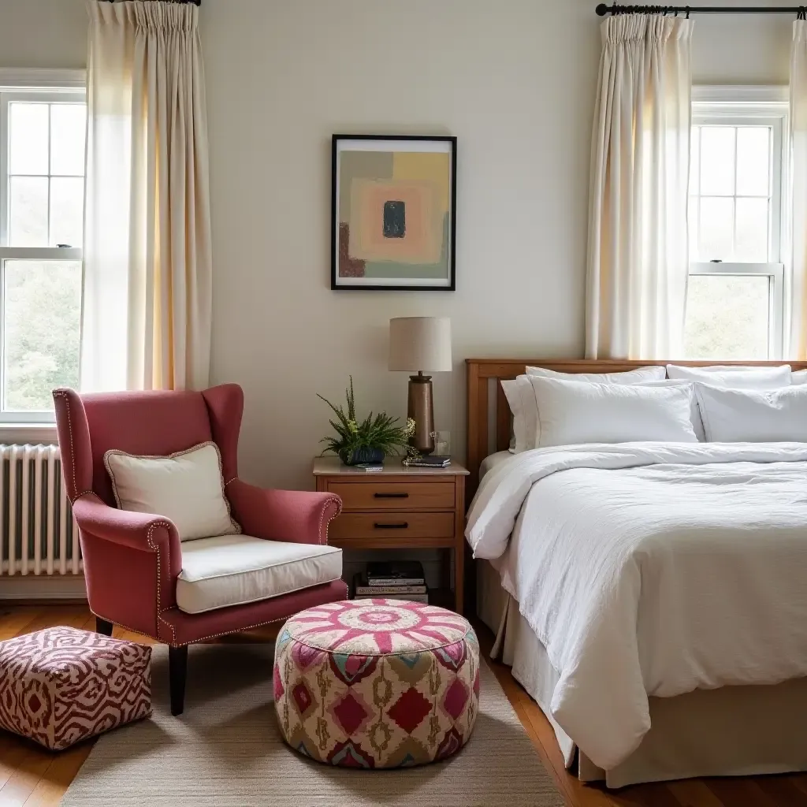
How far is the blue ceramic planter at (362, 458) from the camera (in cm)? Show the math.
Edge pixels: (339, 456), (385, 456)
Real span ≈ 18.8 cm
Span in the image = 385 − 339 = 46 px
Focal length ≈ 840 px
Distance = focal length × real span / span in the image = 840 × 18.8 / 46 = 343.3 cm
